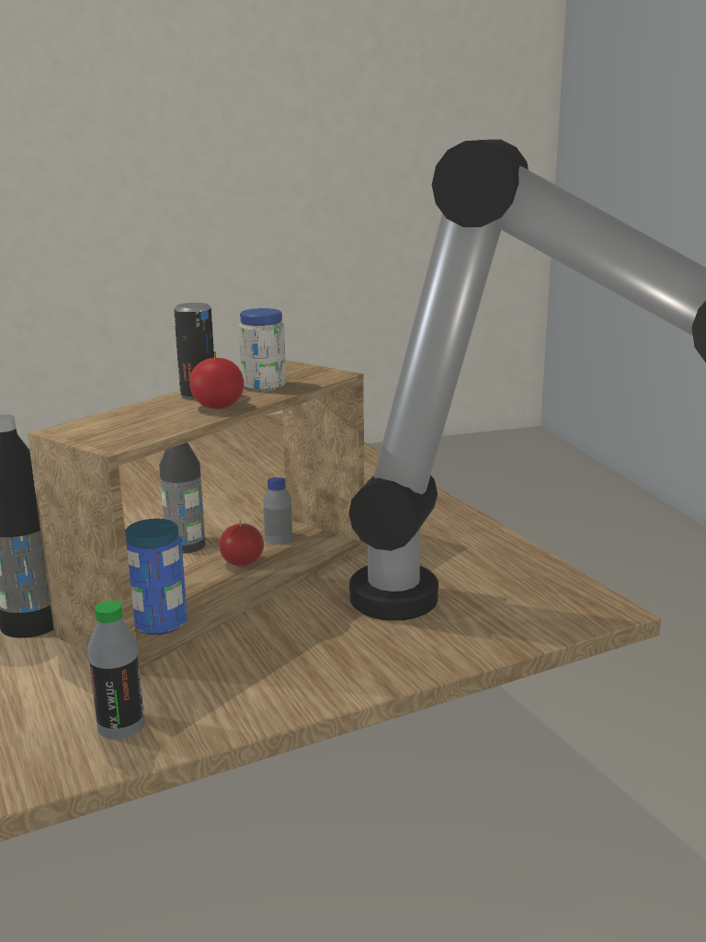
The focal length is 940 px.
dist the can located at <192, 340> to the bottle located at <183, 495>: 0.31 m
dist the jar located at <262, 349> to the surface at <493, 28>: 3.70 m
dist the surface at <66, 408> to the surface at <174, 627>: 3.39 m
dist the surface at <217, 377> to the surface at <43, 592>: 0.39 m
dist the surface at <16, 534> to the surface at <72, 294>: 3.27 m
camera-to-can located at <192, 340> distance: 1.34 m
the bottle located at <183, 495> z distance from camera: 1.56 m
